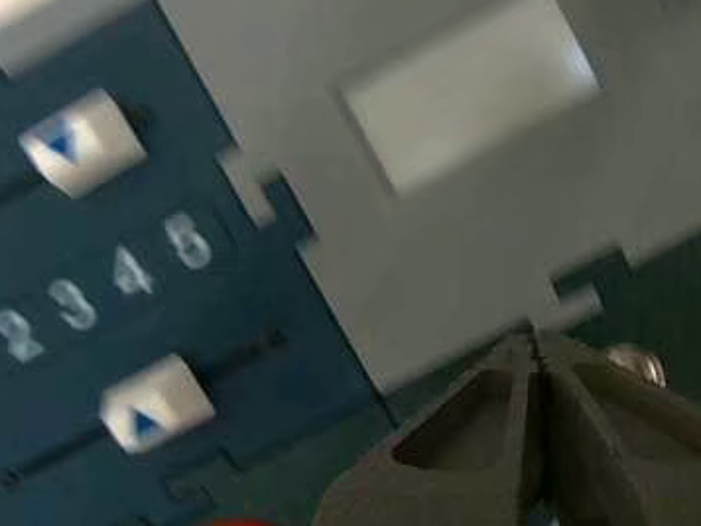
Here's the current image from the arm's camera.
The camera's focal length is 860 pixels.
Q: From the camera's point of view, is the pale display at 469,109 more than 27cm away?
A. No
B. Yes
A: A. No
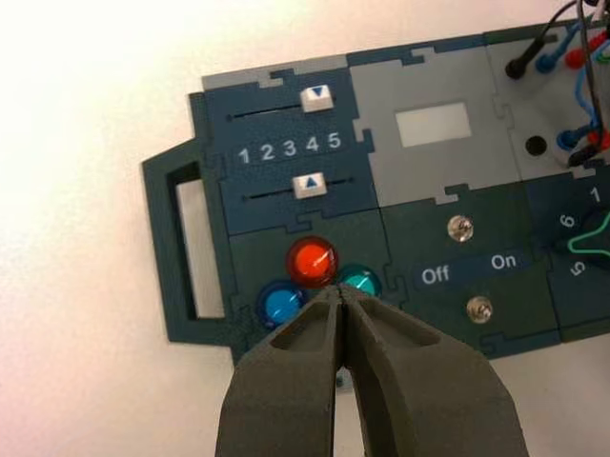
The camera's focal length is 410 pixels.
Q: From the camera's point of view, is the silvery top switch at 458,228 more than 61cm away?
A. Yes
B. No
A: B. No
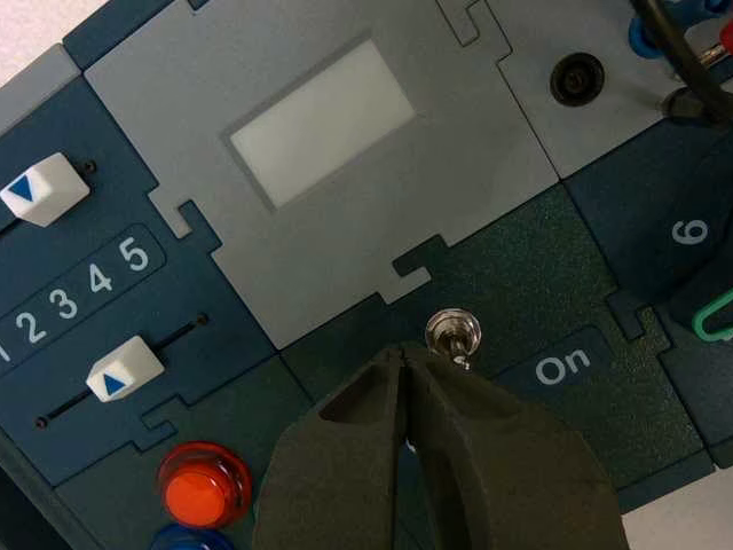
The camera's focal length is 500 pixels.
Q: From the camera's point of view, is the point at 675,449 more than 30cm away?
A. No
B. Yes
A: A. No
